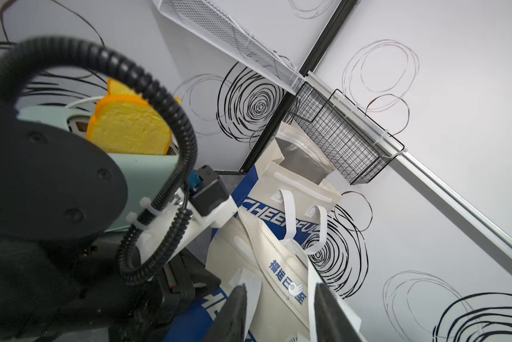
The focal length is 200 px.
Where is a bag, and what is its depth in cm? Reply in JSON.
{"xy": [257, 193], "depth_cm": 38.0}
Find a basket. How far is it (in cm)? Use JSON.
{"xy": [359, 157], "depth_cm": 57.6}
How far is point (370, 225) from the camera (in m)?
0.610
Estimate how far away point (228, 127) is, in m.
0.683
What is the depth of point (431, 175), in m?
0.482
